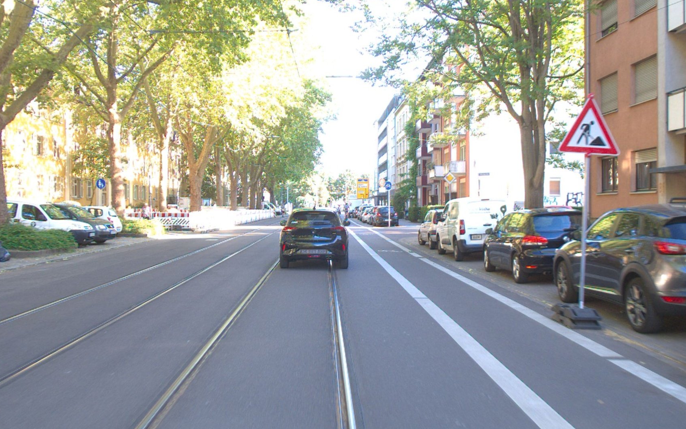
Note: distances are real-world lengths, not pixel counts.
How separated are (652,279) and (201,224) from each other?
1558 inches

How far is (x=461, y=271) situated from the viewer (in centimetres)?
1610

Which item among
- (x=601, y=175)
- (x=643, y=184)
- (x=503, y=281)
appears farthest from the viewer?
(x=601, y=175)

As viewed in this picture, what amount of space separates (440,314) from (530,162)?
18.6 m

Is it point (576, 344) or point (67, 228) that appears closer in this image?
point (576, 344)

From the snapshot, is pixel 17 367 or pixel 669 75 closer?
pixel 17 367

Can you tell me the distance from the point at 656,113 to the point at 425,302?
47.8 feet

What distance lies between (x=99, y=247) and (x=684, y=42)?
70.4 feet

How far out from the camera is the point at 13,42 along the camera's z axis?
2081 centimetres

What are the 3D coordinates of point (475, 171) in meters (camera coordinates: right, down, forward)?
(9.70, -3.02, 47.63)

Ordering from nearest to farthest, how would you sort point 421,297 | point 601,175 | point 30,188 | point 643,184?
point 421,297 → point 643,184 → point 601,175 → point 30,188

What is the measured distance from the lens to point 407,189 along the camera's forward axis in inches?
2891

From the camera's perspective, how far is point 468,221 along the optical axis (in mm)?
18822

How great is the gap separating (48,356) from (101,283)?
649 centimetres

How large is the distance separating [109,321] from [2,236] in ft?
43.3

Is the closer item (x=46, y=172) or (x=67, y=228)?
(x=67, y=228)

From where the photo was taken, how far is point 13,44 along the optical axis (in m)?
20.9

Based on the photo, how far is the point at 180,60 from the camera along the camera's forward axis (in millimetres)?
42516

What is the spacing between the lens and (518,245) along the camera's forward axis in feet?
44.1

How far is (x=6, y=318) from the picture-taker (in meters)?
9.02

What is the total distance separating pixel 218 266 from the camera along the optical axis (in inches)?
655

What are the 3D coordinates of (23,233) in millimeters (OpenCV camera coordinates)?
(-10278, 595, 20900)

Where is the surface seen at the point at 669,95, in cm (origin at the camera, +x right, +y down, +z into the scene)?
(1003, -349, 2005)
